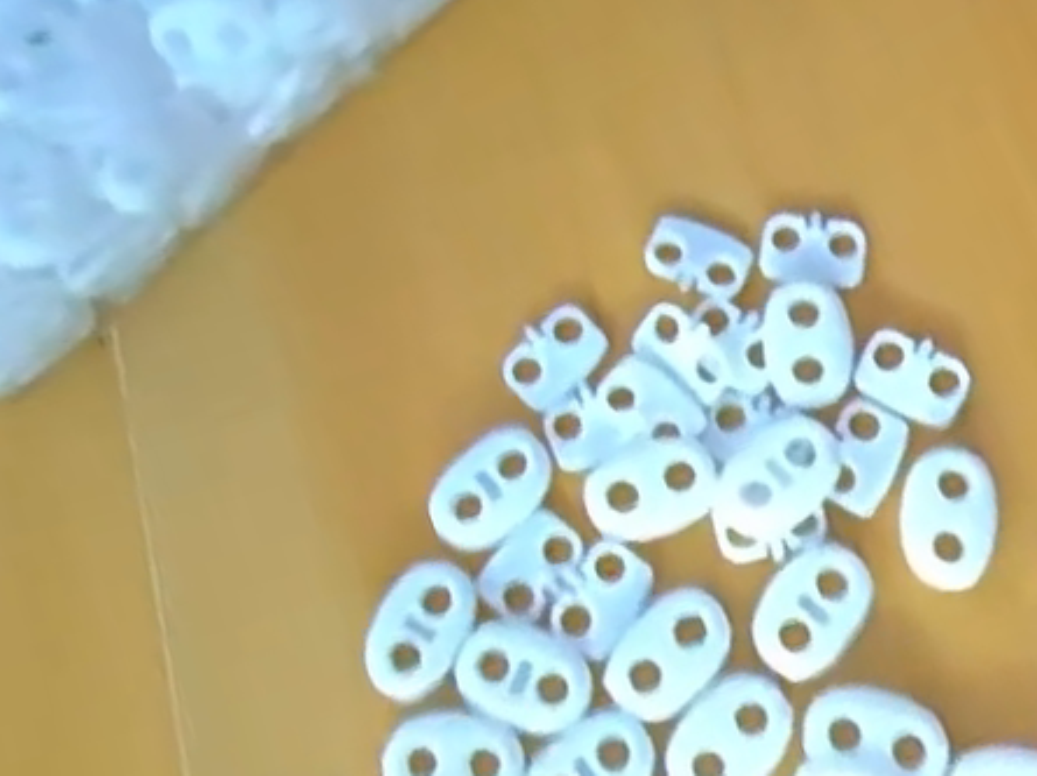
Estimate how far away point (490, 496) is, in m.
0.23
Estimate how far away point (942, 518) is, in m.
0.22
